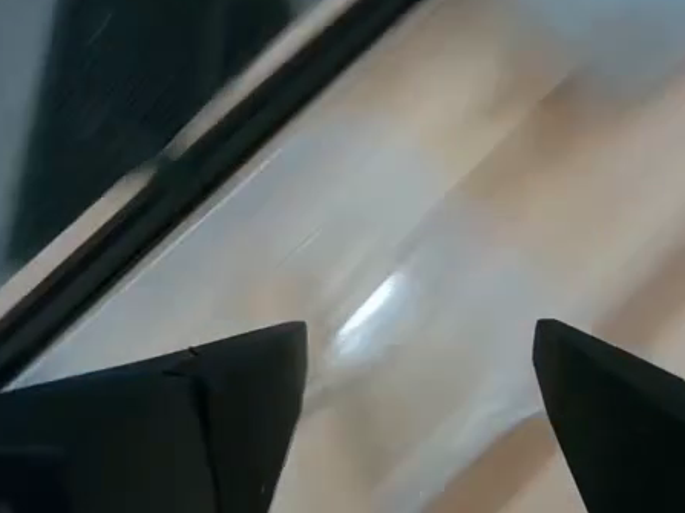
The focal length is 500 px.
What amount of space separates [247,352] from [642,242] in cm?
25.4

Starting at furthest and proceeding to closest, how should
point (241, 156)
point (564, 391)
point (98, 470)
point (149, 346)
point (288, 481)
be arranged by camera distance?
point (241, 156)
point (149, 346)
point (288, 481)
point (564, 391)
point (98, 470)

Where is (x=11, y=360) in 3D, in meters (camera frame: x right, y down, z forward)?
(-0.175, 0.055, 0.273)

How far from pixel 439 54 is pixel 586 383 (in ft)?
0.882

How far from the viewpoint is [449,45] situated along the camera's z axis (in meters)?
0.306

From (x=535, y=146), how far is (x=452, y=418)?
0.529ft

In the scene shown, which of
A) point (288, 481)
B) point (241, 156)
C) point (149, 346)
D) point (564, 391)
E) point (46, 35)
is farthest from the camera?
point (46, 35)

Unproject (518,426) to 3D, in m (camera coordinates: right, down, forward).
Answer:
(0.089, 0.086, 0.244)

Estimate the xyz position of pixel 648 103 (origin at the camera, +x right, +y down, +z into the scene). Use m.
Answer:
(0.183, -0.092, 0.284)

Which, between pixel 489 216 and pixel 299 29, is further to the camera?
pixel 299 29

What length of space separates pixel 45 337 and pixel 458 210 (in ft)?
0.771

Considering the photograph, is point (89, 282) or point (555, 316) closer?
point (555, 316)

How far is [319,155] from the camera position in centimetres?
29.3

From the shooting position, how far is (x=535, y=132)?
285 mm

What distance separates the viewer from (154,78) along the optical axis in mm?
315

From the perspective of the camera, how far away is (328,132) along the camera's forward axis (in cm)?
29.7

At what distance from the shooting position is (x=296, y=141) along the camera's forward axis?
297 mm

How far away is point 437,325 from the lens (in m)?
0.261

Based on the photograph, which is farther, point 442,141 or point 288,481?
point 442,141

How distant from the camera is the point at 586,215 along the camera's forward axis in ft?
0.884

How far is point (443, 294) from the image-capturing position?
26.5 centimetres

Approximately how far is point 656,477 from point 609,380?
1.5cm

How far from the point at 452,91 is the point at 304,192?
10.9 centimetres
